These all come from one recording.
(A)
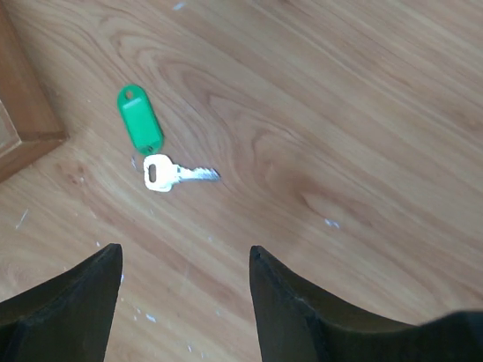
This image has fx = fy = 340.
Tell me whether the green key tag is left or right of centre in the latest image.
Left.
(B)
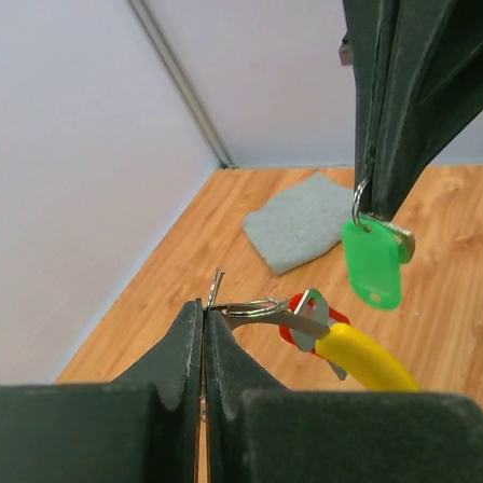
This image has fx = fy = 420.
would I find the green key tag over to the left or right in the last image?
Right.
